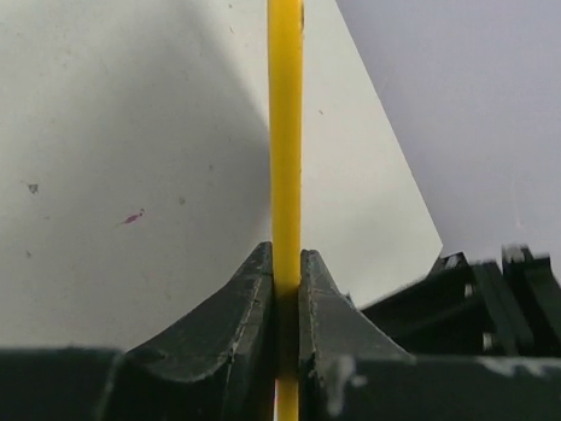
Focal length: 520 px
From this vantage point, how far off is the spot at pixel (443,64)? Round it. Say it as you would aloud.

Seventy-one centimetres

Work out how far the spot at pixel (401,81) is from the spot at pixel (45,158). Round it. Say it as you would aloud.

Sixty centimetres

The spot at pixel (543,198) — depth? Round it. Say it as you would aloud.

Seventy centimetres

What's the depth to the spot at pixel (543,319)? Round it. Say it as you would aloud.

Seventeen centimetres

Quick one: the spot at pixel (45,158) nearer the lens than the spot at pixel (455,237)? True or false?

True

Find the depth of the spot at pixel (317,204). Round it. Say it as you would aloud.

Forty-six centimetres

